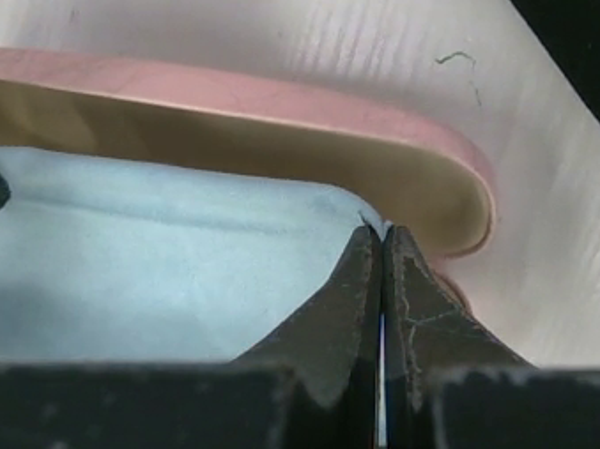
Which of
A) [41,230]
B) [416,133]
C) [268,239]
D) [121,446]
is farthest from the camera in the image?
[41,230]

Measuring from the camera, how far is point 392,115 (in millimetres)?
152

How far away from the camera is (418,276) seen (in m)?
0.11

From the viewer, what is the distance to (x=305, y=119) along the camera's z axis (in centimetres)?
15.5

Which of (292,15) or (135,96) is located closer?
(135,96)

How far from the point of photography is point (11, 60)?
18.1 cm

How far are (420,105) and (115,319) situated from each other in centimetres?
10.3

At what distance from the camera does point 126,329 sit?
0.20m

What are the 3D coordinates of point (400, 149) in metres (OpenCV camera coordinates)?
(0.023, -0.017, 0.153)

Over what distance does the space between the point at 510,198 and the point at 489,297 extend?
3.0 cm

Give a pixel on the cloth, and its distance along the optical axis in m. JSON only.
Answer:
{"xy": [147, 267], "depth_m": 0.191}

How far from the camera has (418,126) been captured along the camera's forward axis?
0.493ft

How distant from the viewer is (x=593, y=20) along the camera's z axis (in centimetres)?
15.8

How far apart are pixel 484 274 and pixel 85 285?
11.1cm

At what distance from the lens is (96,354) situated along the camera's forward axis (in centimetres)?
20.2

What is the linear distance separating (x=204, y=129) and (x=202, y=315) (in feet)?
0.16

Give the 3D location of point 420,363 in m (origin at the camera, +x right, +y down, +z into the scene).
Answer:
(0.014, 0.015, 0.078)

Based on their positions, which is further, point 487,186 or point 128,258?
point 128,258
